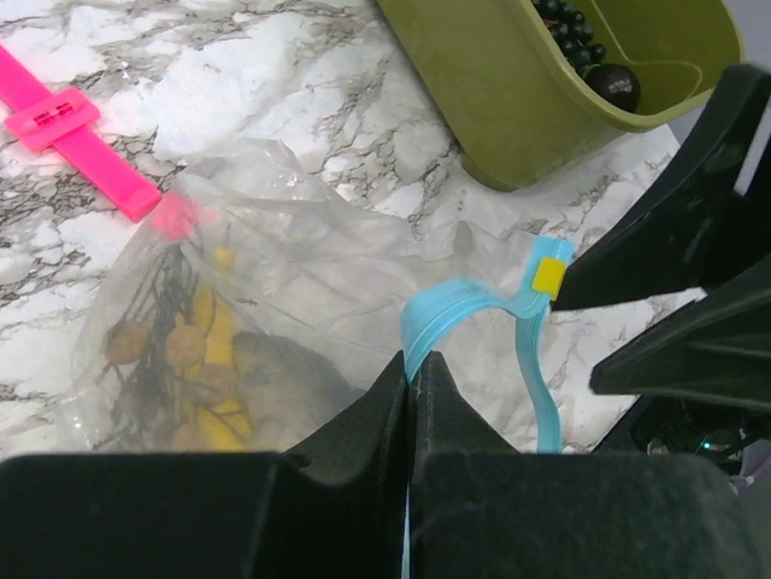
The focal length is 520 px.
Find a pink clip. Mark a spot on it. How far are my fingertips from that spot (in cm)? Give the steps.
Where the fingertips would meet: at (415, 361), depth ≈ 14.9 cm
Pink clip: at (51, 120), depth ≈ 33.4 cm
Ahead = object depth - fingertip depth = 33.4 - 14.9 = 18.5 cm
Right of the fingertips ≈ -24.5 cm
Down from the fingertips ≈ -13.2 cm
Total distance = √(ahead² + right² + down²) = √(18.5² + (-24.5)² + (-13.2)²) = 33.4 cm
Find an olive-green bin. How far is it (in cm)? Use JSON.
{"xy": [530, 120], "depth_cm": 41.3}
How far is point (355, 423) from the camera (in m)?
0.091
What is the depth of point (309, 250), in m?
0.361
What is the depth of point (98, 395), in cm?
30.7
